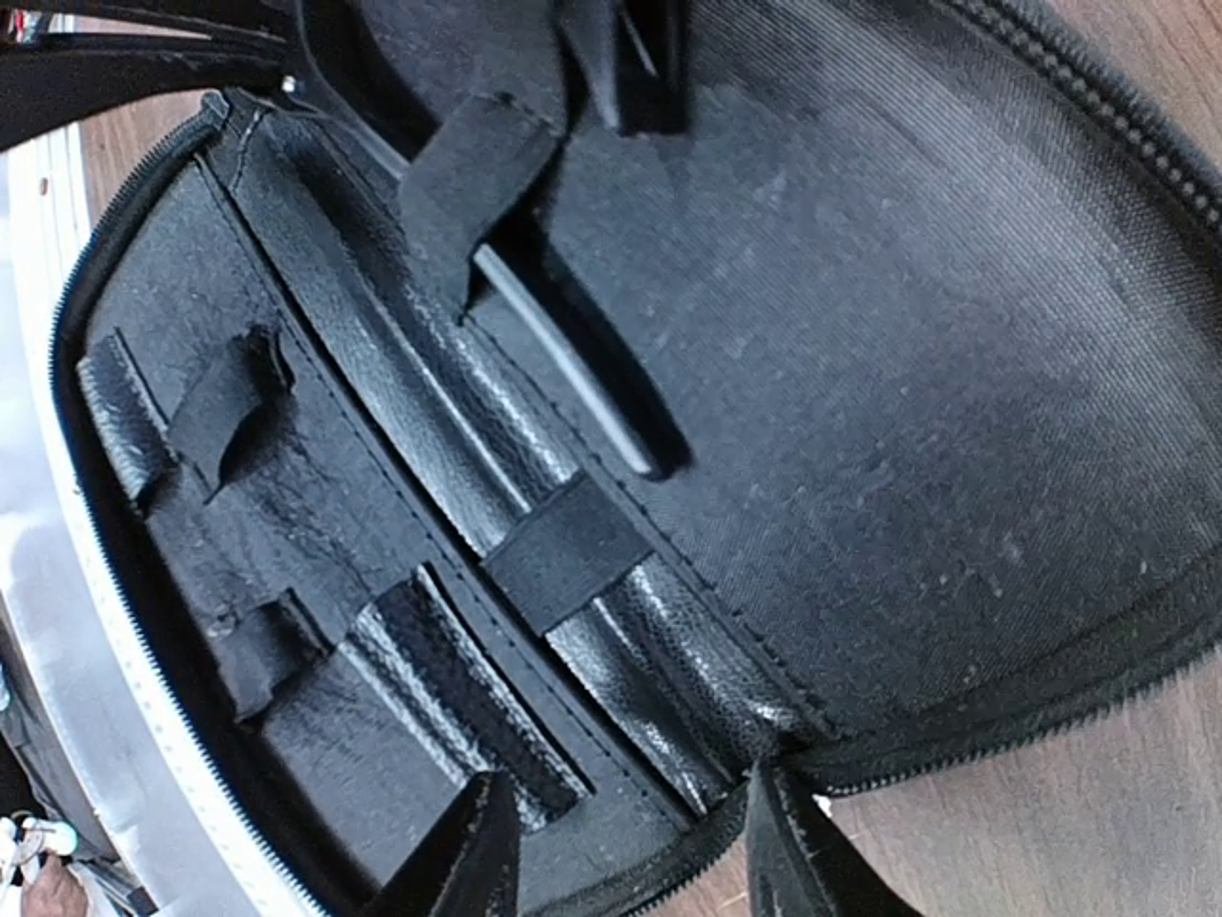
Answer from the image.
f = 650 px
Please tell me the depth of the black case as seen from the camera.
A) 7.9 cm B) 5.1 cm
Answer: A
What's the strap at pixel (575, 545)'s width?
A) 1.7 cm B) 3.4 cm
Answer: A
